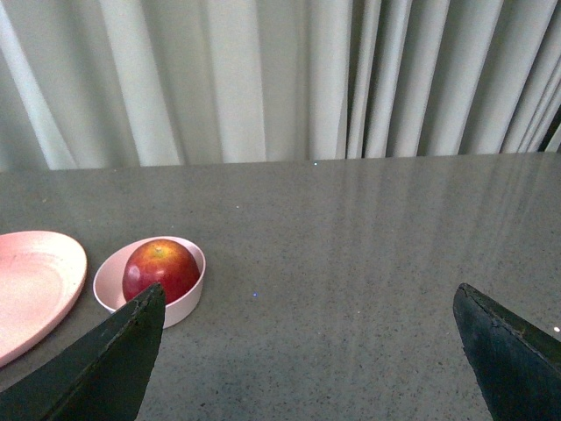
viewer distance to the spot at pixel [280, 132]:
69.1 centimetres
the spot at pixel [527, 84] camera range:
64.8 centimetres
the spot at pixel [275, 283] z-depth:
42.7 centimetres
the spot at pixel [12, 221] rearward offset from the spot at pixel [256, 338]:
19.1 centimetres
